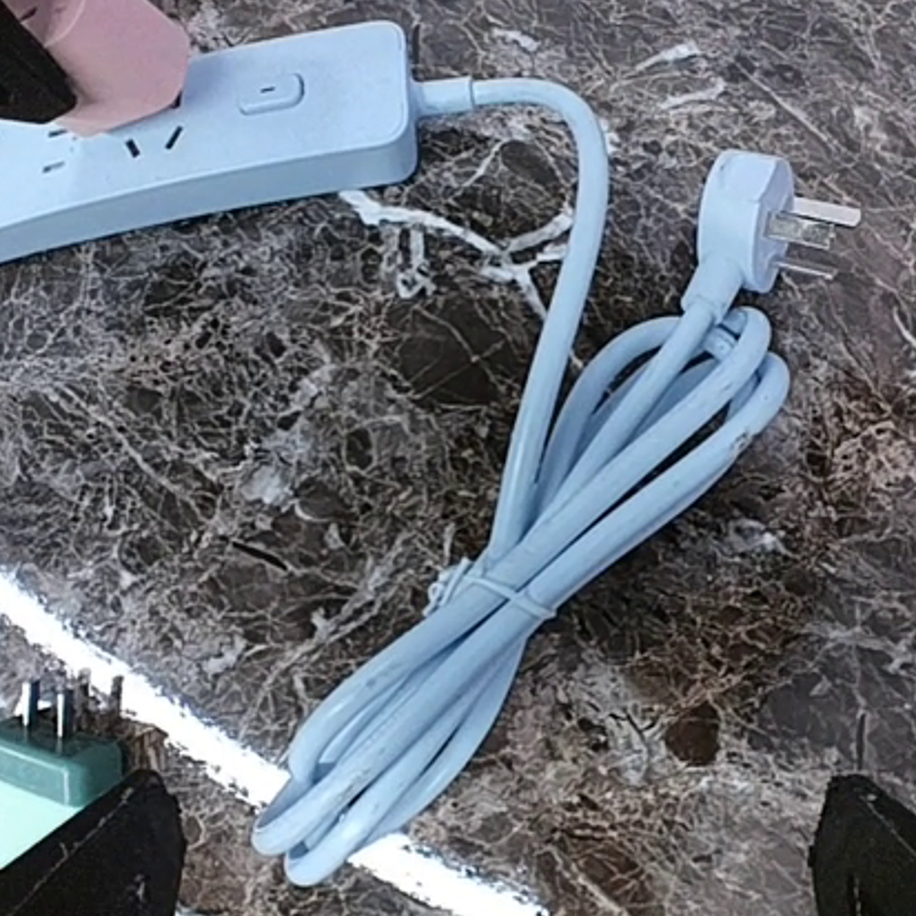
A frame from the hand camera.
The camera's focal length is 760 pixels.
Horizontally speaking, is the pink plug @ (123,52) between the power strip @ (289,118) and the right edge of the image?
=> no
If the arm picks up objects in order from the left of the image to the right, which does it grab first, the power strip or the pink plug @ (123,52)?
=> the pink plug
